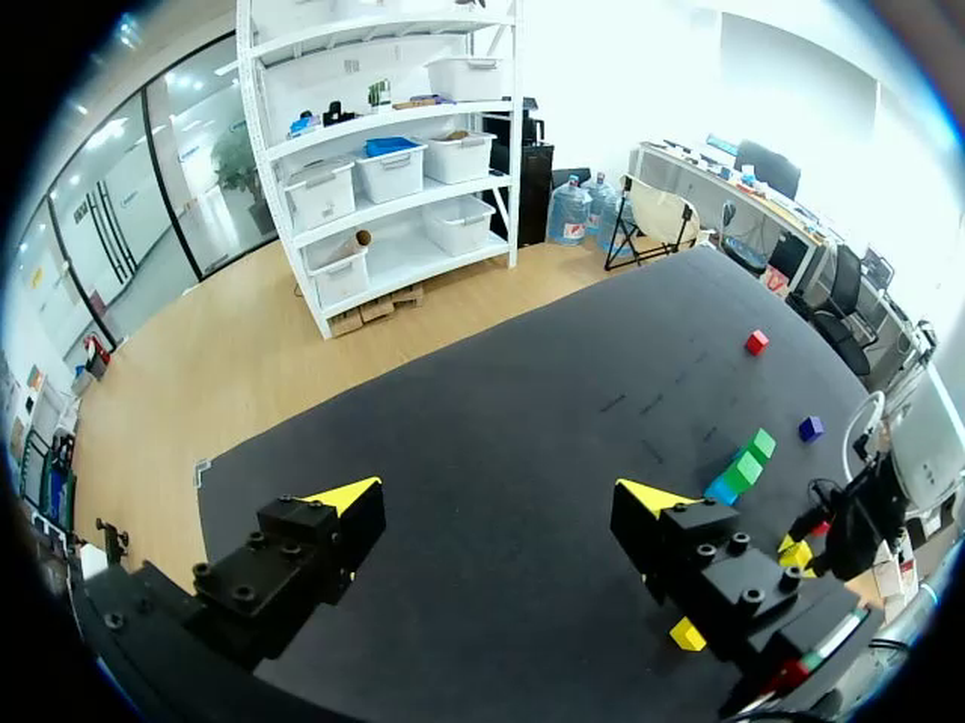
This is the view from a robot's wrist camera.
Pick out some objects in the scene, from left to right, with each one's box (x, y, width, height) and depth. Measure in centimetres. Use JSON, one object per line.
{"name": "white plastic bin", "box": [285, 157, 71, 72], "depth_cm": 96.7}
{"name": "white storage shelf", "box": [294, 175, 217, 74], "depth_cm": 112.4}
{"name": "white plastic bin", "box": [308, 249, 61, 58], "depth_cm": 130.1}
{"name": "white storage shelf", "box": [323, 232, 187, 87], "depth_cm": 155.3}
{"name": "white plastic bin", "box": [356, 145, 71, 58], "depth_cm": 109.2}
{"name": "white plastic bin", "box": [419, 133, 77, 51], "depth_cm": 118.9}
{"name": "white plastic bin", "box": [422, 196, 73, 60], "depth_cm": 148.3}
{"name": "large water bottle", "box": [547, 175, 44, 71], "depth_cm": 178.8}
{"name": "large water bottle", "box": [582, 172, 36, 63], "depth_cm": 178.6}
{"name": "large water bottle", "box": [597, 196, 38, 62], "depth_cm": 176.6}
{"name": "beige folding chair", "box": [605, 175, 95, 96], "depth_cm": 131.0}
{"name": "blue cube", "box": [704, 476, 33, 30], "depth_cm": 26.4}
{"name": "green cube", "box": [722, 452, 41, 42], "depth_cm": 23.9}
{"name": "red cube", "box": [745, 330, 24, 25], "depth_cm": 41.1}
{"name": "green cube", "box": [746, 428, 31, 37], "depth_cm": 25.3}

